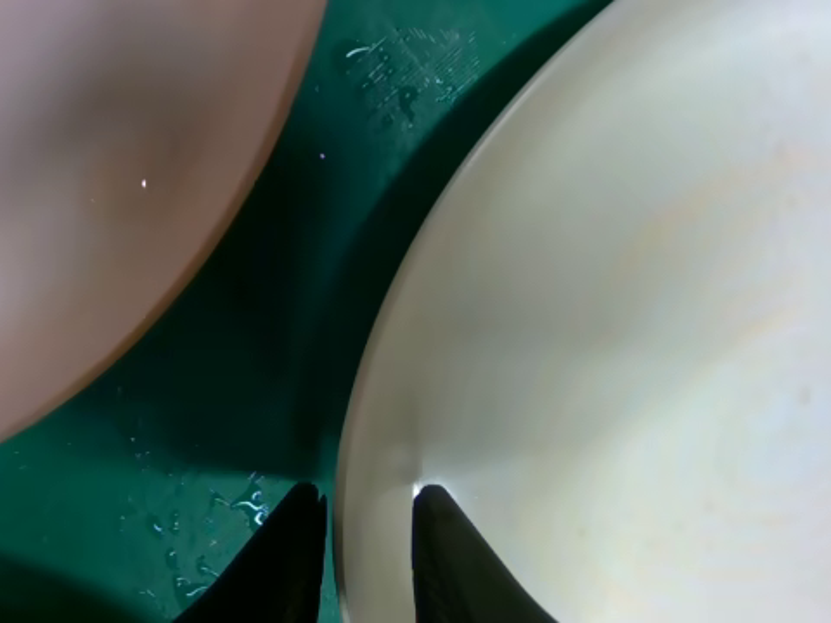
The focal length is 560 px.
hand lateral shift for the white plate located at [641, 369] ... 2.0in to the right
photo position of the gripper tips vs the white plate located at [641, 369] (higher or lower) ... lower
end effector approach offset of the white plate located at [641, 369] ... 0.7in
